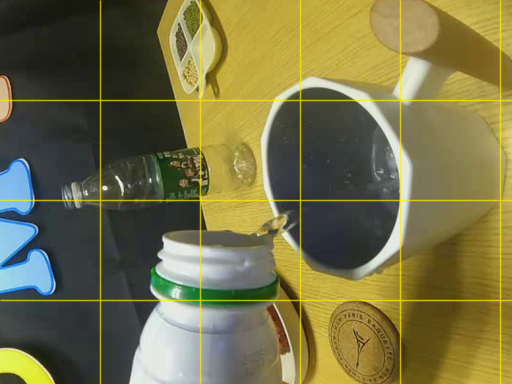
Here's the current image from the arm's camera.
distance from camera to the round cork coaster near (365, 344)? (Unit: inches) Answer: 8.8 inches.
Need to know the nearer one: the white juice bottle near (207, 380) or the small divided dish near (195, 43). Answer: The white juice bottle.
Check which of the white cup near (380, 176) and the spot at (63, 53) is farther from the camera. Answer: The spot at (63, 53).
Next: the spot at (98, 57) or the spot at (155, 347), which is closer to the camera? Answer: The spot at (155, 347).
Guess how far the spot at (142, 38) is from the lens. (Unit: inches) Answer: 28.0 inches.
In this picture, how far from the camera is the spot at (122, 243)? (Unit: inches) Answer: 23.3 inches.
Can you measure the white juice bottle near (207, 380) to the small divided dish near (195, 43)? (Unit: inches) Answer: 18.6 inches.
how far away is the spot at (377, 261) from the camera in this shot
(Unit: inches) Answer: 4.0 inches.
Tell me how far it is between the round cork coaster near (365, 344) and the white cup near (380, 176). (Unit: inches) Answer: 6.3 inches.
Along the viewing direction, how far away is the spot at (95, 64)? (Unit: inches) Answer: 25.9 inches.
